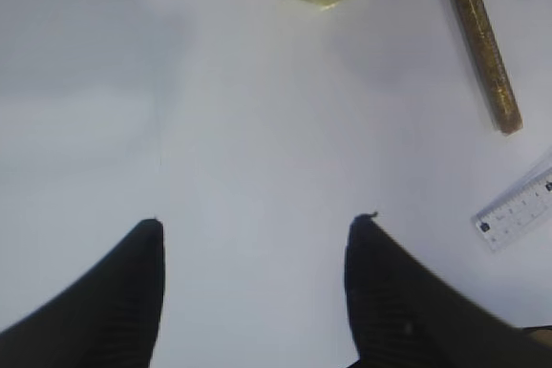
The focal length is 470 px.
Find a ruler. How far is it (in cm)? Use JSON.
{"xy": [523, 208], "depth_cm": 31.9}
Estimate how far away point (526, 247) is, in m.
0.32
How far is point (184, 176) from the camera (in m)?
0.29
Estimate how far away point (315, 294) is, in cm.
30.4
